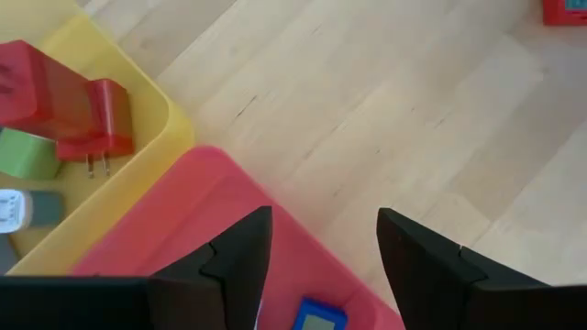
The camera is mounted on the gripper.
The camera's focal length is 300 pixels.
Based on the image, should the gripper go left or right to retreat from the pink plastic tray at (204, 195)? Right.
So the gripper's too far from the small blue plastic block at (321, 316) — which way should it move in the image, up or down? Down.
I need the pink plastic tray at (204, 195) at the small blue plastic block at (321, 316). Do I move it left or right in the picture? Right.
